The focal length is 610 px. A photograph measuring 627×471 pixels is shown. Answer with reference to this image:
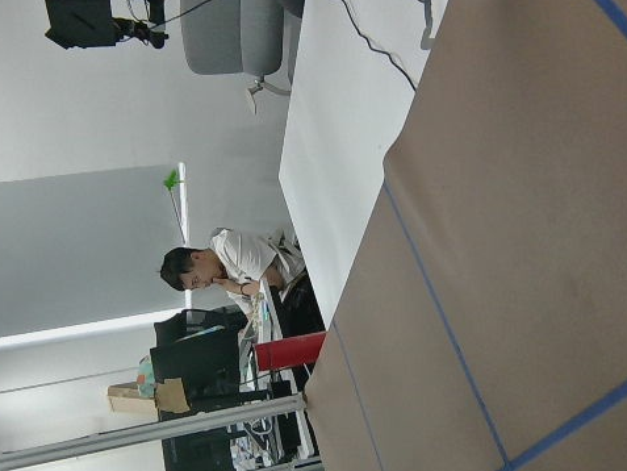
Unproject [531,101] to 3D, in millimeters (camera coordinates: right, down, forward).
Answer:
(186, -114, 529)

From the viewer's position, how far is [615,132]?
444 mm

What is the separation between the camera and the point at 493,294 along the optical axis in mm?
625

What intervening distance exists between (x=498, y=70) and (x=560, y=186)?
0.130 meters

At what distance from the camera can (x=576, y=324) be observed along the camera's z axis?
0.511 meters

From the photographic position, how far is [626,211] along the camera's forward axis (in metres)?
0.444

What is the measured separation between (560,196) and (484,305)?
17.4 cm

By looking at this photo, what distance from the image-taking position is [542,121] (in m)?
0.519

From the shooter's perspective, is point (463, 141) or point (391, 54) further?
point (391, 54)

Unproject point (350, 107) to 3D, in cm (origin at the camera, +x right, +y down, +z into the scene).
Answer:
(7.3, -25.4, 121.7)

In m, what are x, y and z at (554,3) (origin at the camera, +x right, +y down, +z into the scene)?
(0.188, -0.182, 0.488)

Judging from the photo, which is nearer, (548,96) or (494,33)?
(548,96)

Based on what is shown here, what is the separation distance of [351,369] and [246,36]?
74.21 inches

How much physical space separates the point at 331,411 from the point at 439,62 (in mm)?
829

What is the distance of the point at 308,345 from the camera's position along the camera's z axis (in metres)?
1.365

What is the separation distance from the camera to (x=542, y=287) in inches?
21.53

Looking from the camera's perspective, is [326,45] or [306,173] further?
[306,173]

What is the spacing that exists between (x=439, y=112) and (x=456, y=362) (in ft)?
0.951

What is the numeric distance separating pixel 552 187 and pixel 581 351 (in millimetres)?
139

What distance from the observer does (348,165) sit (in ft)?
4.164

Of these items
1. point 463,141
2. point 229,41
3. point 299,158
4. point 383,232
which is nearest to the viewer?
point 463,141

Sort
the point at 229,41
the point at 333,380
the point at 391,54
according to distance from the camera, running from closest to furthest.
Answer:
the point at 391,54
the point at 333,380
the point at 229,41

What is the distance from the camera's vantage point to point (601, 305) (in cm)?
48.0
